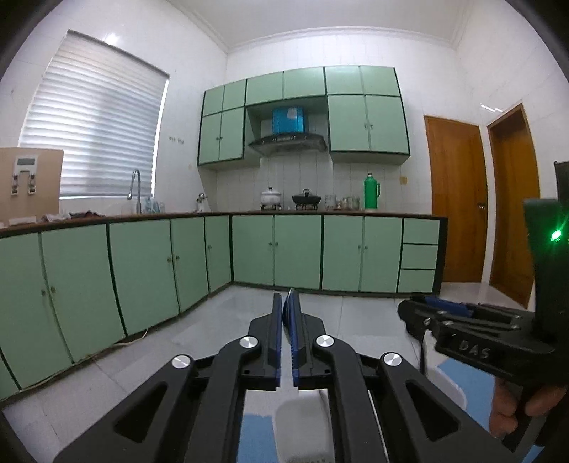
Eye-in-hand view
Find how much deeper the surface at 379,129 is than the surface at 128,231 in this image.
Options: 0.166 m | 0.661 m | 0.331 m
Answer: 0.661 m
Let me know how far beyond the surface at 305,355 the surface at 209,261 sits along the viewing direction.
Options: 2.475 m | 1.242 m | 0.880 m | 1.753 m
Answer: 1.753 m
What's the distance from my viewpoint to the surface at 340,172?
Options: 1.033 m | 4.877 m | 0.475 m | 2.244 m
Answer: 2.244 m
Judge whether the surface at 102,271 lies more than 0.4 m away from the camera.
Options: Yes | No
Answer: Yes
Is the surface at 338,369 in excess of 0.11 m from the lens?
Options: Yes | No
Answer: No
Estimate how far the surface at 338,369 lies from the surface at 305,355 in the physical scene. Measure in m.
Answer: 0.016 m.
I'm wondering how far the surface at 128,231 is from the surface at 379,129.
Options: 2.124 m | 1.327 m
Answer: 2.124 m
If you measured straight from the surface at 340,172 to the surface at 209,261 with a ruler, what would you get?
Options: 2.813 m | 1.626 m | 0.940 m | 4.866 m
Answer: 1.626 m
